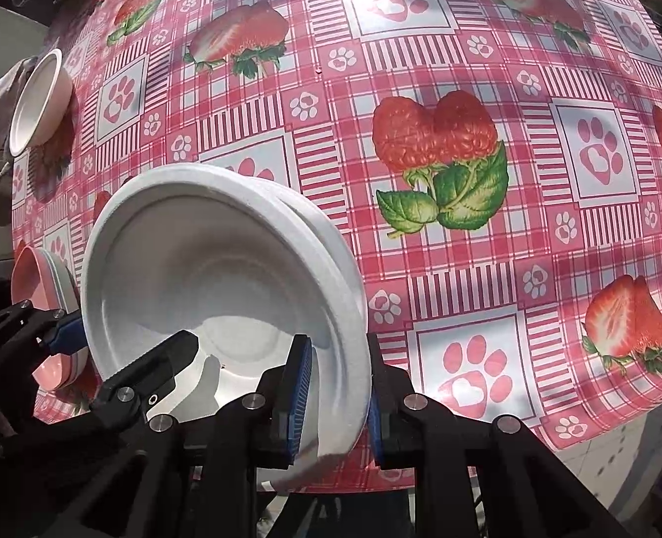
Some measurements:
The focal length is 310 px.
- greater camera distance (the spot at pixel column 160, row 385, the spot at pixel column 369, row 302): The spot at pixel column 369, row 302
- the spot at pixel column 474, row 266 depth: 162 mm
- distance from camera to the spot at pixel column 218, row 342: 140 mm
